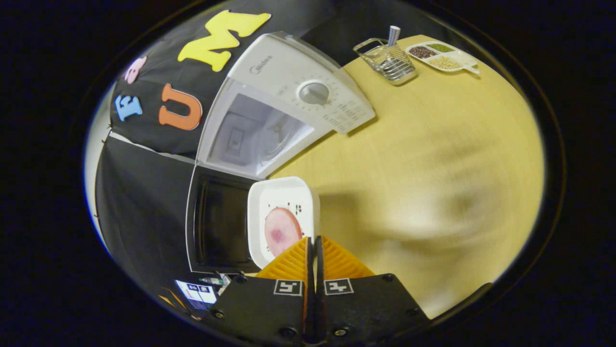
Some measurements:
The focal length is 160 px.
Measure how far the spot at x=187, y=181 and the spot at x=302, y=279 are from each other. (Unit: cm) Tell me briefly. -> It comes to 124.6 cm.
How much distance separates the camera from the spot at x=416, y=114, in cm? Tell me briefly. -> About 19.9 cm from the camera.
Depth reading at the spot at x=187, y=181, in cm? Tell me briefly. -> The depth is 91.7 cm.
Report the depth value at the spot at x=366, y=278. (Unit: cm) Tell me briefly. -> About 6.2 cm from the camera.
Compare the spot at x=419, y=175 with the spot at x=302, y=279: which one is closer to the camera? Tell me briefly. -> The spot at x=302, y=279, it seems.
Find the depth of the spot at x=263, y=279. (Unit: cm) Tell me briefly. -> Looks like 6.4 cm.
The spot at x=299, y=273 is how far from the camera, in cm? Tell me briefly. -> Its depth is about 8.3 cm.
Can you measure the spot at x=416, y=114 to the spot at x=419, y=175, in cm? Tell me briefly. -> Just about 12.0 cm.
